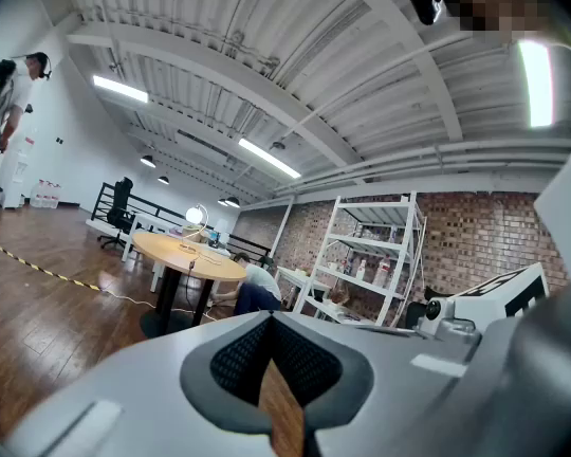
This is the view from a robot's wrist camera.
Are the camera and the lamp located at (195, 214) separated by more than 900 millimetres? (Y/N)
Y

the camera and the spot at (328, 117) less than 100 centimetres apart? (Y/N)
N

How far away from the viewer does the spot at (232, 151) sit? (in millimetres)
3232 millimetres

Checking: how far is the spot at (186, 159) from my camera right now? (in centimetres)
421.0 centimetres

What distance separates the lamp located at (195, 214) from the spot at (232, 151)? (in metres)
2.686 metres

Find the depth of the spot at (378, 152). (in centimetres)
229.3 centimetres

